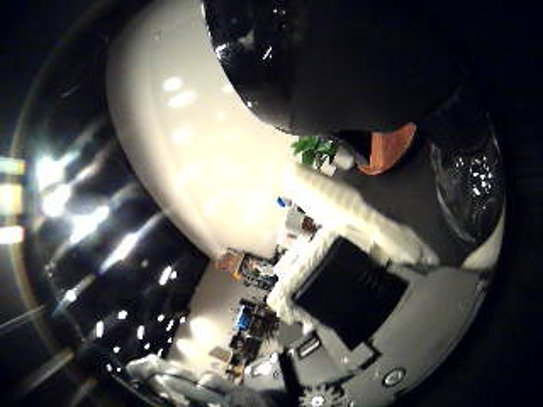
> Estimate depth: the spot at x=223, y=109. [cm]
About 73.4 centimeters.
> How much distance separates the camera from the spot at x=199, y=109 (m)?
About 0.764 meters.
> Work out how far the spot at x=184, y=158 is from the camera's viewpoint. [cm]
About 118.7 centimeters.
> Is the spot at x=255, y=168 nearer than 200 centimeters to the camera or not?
Yes.
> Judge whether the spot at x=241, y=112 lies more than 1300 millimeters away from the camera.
No.
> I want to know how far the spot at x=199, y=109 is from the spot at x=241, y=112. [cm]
About 37.1 centimeters.
